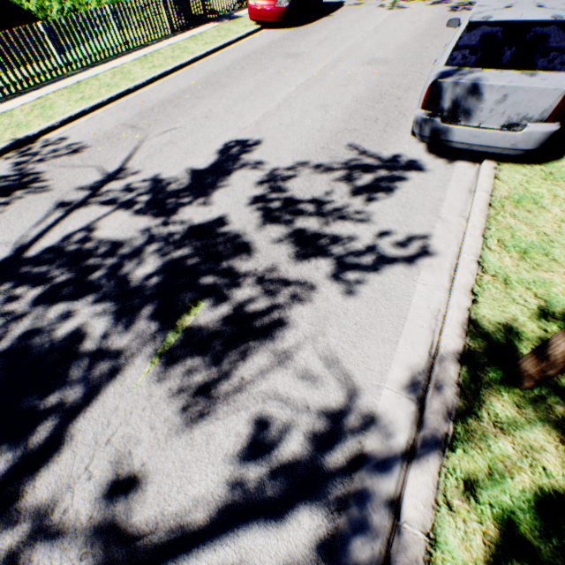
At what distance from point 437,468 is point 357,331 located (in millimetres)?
1236

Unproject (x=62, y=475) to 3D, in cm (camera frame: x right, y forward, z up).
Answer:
(-176, 226, -154)

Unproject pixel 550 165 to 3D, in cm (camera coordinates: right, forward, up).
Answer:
(398, 419, 174)

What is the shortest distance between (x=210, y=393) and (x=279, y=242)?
2.03 metres

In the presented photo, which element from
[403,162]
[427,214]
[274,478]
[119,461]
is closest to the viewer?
[274,478]

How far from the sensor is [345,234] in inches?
148

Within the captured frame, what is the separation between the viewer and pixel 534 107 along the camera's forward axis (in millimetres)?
3609

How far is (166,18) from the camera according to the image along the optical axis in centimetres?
1151

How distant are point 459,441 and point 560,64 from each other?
15.7ft

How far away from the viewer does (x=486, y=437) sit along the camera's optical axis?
213cm

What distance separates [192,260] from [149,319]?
0.91 metres

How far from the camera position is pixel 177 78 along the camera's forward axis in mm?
8406

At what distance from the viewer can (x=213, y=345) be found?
2881 mm

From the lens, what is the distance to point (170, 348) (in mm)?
2893

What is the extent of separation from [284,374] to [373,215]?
2548mm

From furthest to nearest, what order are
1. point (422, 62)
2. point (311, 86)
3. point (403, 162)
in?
1. point (422, 62)
2. point (311, 86)
3. point (403, 162)

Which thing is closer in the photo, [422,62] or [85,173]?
[85,173]

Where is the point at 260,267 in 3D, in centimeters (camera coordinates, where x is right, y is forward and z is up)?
(-27, 350, 19)

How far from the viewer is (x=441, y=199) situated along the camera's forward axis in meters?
4.06

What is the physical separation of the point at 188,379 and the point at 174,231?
2213 mm

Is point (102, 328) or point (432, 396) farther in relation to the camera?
point (102, 328)

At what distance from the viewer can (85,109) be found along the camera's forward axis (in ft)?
23.1

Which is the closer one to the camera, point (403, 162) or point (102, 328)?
point (102, 328)
